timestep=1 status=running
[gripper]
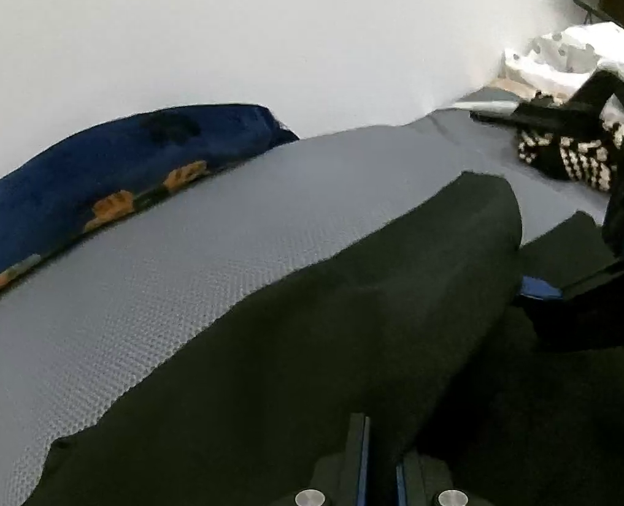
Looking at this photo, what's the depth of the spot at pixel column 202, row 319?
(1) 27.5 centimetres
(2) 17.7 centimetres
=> (1)
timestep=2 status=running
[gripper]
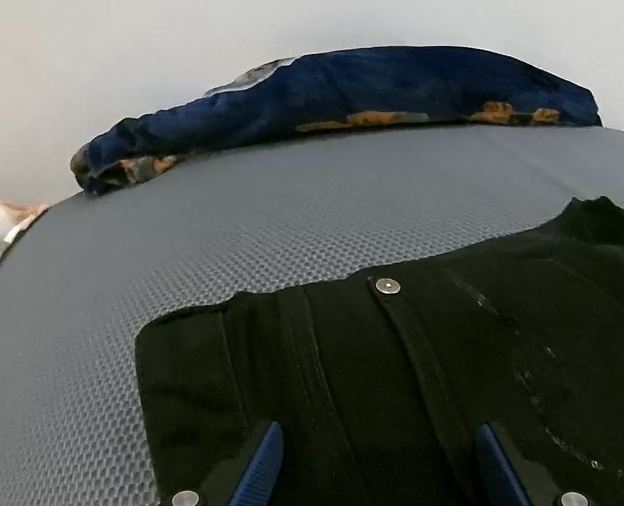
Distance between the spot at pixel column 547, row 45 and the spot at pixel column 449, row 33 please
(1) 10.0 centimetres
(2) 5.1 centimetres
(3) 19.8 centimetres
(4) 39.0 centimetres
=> (3)
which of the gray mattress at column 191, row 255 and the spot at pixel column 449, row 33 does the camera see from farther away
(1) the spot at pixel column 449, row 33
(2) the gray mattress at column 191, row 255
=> (1)
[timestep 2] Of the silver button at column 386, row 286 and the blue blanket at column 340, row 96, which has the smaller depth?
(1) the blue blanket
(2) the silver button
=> (2)
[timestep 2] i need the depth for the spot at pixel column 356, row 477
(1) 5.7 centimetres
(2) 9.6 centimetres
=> (2)
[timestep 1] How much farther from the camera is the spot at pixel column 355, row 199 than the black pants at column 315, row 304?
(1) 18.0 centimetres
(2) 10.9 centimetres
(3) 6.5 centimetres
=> (1)
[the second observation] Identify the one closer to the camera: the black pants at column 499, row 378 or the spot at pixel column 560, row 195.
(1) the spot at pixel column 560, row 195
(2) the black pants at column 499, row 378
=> (2)
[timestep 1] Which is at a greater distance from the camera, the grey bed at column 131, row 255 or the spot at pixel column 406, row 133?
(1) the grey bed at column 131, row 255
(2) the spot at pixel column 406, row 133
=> (2)
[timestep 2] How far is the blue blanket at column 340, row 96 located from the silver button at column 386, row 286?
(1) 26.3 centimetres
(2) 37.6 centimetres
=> (2)
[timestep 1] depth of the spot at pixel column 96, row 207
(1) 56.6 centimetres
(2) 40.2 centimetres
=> (2)
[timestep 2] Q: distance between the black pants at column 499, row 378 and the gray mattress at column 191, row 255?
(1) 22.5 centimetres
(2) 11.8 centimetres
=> (1)
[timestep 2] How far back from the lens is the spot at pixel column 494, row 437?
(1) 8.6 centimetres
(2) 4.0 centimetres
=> (1)
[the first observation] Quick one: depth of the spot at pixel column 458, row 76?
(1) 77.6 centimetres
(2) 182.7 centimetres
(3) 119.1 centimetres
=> (1)
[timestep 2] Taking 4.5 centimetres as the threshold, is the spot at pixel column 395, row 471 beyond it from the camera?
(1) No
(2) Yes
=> (2)
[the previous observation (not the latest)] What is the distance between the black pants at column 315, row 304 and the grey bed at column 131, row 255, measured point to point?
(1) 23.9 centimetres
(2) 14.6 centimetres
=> (1)
